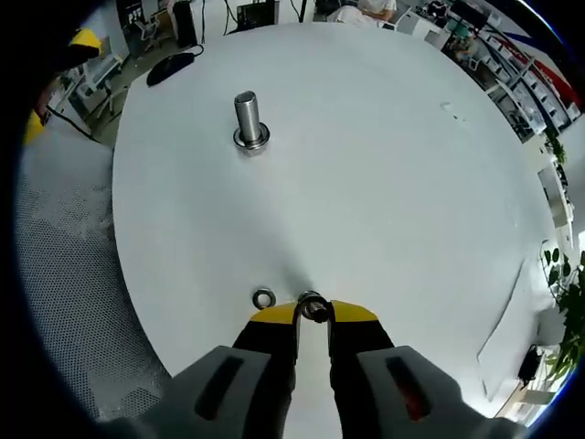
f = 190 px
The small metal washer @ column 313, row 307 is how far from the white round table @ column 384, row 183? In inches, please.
5.8in
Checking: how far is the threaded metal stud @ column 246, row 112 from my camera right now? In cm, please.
13.9cm
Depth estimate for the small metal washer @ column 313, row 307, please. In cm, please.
12.1cm
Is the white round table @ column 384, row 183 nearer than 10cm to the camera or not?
no
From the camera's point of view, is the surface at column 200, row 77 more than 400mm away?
no
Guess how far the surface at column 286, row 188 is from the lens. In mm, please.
182mm
